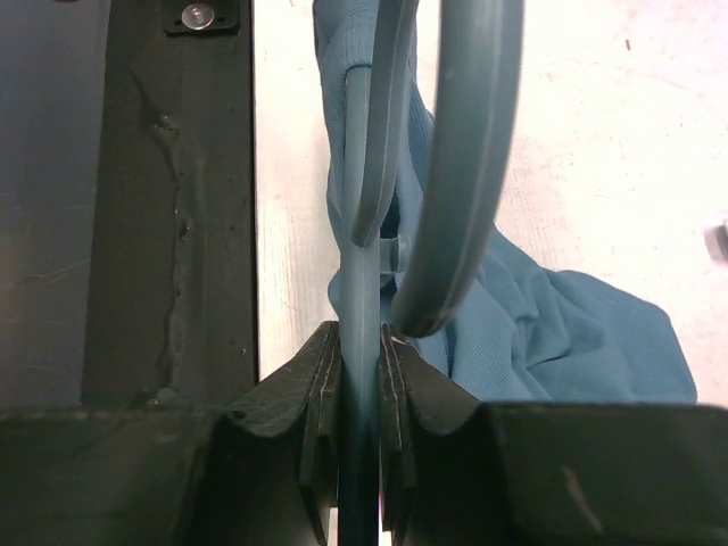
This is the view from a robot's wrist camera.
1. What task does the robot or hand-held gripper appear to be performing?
It appears to be handling a hanger together with a piece of cloth.
2. Please report the distance between the lens and the curved hook located at x=465, y=170.
Estimated at 0.05 m.
3. Any idea how far the surface at x=216, y=76 is from the curved hook located at x=465, y=170?
Looks like 0.42 m.
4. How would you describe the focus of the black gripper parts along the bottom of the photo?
The gripper parts nearest the camera, at the lower corners, appear soft and out of focus.
5. Tell me how far into the scene the surface at x=49, y=466 sits, measured from the camera.
0.03 m.
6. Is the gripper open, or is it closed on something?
The gripper is closed around a slender blue bar.
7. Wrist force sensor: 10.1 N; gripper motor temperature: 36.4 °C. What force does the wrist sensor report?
10.1 N
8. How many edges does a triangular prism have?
Nine edges
